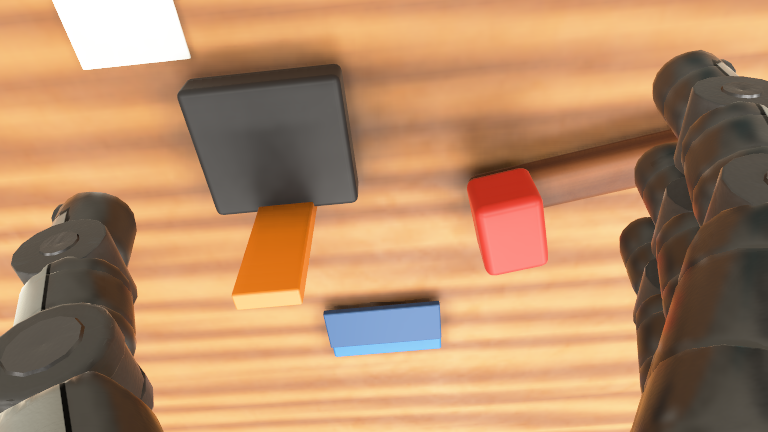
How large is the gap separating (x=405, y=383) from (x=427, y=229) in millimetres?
251

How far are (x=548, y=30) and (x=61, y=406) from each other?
0.419 m

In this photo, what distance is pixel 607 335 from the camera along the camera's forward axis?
0.623 m

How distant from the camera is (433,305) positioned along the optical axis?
56.4 centimetres

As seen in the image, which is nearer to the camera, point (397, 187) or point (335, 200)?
point (335, 200)

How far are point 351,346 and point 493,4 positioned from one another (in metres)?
0.404

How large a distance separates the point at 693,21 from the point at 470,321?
0.370 m

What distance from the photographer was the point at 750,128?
8.2 cm

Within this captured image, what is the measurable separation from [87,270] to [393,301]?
0.489 m

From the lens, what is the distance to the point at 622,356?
64.6 cm

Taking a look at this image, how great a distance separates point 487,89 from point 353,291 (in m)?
0.264

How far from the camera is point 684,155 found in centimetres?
9.5

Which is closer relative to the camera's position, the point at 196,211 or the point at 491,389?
the point at 196,211

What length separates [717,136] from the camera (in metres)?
0.086

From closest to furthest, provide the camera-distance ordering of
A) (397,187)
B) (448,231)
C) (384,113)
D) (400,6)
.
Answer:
(400,6) < (384,113) < (397,187) < (448,231)

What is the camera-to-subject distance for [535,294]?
0.580 meters

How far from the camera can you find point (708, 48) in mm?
422

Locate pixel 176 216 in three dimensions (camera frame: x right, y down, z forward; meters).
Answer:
(-0.205, 0.000, 0.507)

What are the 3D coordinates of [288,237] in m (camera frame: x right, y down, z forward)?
(-0.078, 0.018, 0.419)

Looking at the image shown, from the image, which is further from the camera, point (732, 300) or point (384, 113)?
point (384, 113)

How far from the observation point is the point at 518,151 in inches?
18.64

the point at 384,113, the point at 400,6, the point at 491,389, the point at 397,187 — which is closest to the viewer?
the point at 400,6

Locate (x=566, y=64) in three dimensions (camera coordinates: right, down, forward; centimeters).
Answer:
(15.2, -12.6, 42.7)
